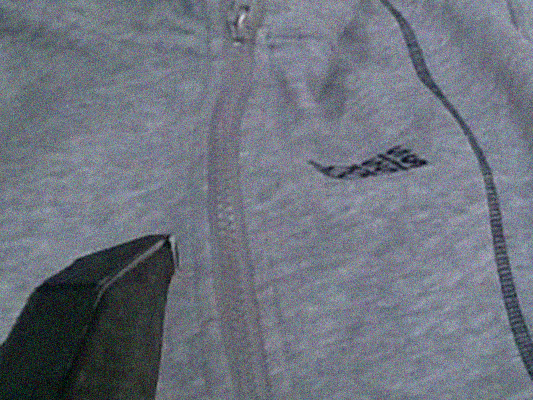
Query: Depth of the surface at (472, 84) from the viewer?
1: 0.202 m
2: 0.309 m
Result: 2
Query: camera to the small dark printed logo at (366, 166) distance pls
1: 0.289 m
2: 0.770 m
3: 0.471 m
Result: 1
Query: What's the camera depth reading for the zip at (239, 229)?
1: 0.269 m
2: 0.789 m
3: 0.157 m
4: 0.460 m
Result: 1
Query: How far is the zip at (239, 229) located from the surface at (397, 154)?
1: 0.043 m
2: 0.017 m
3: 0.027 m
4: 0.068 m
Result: 4
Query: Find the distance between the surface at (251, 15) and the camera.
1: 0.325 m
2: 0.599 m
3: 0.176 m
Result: 1
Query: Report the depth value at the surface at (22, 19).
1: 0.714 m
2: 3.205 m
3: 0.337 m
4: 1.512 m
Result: 3
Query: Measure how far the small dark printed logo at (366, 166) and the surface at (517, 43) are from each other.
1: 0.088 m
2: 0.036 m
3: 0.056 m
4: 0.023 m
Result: 1
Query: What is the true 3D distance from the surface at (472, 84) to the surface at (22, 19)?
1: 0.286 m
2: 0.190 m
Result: 2
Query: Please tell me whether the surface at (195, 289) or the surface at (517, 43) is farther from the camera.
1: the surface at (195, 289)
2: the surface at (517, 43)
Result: 2
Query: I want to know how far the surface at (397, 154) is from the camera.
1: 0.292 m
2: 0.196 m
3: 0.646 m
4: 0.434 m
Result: 1
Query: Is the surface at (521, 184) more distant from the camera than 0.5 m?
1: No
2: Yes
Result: 1
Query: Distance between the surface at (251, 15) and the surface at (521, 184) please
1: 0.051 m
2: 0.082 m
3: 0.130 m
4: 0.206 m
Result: 3
